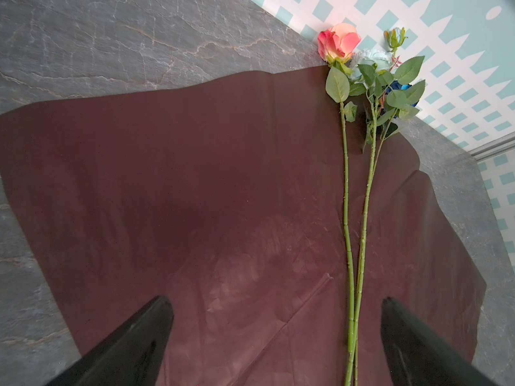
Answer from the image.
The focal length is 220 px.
Report the depth value at the flower stem at (346, 231). I need it in metres. Leave out the unit. 0.302
To pick up the broad serrated leaf at (338, 86), how wide is it across? I need it in metres. Leave out the unit. 0.042
What's the z-distance of the broad serrated leaf at (338, 86) from the camera? I need it in metres. Leave out the unit. 0.383
